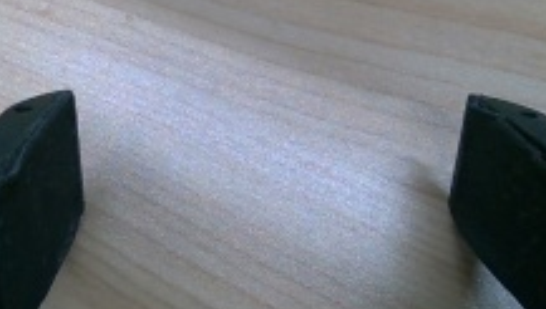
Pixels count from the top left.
* **the spot at (x=242, y=227) observed depth (centimeters):** 10.4
* **lens-to-spot at (x=396, y=174) distance (centimeters):** 11.1
* **depth reading for the spot at (x=237, y=262) (centimeters):** 10.1
